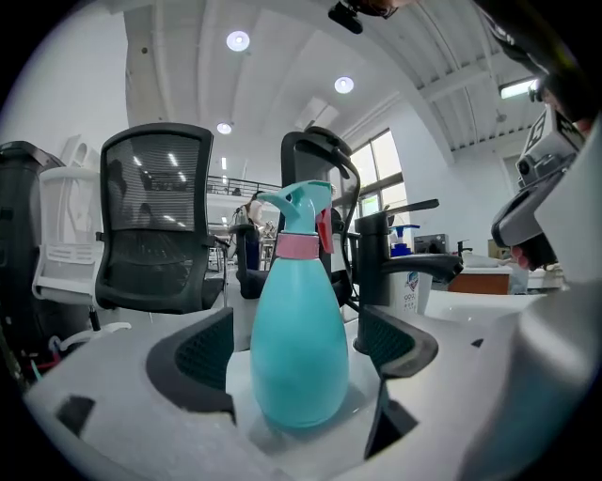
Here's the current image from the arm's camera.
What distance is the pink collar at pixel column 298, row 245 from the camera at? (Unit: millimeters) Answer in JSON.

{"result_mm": 82}

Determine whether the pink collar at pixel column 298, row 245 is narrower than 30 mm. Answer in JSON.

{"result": true}

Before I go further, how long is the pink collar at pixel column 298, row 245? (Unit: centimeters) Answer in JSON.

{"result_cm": 2.5}

